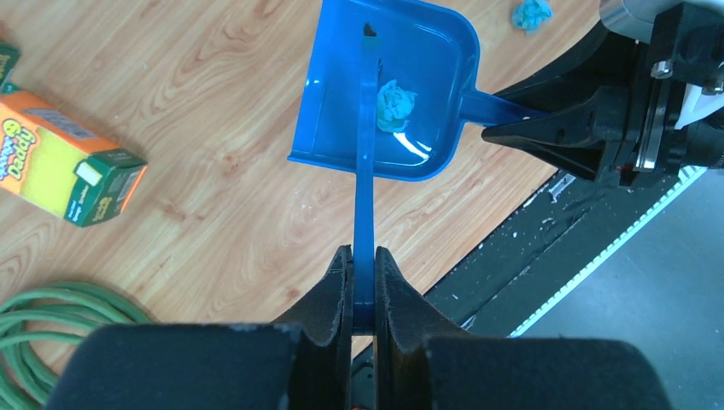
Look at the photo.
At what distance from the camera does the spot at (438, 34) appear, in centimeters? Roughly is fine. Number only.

26

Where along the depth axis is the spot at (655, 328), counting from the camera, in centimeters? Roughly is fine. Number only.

49

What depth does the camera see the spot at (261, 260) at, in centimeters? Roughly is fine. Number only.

44

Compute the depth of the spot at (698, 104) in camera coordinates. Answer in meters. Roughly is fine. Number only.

0.13

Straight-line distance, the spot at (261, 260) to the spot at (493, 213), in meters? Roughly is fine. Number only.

0.28

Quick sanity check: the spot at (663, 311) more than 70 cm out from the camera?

no

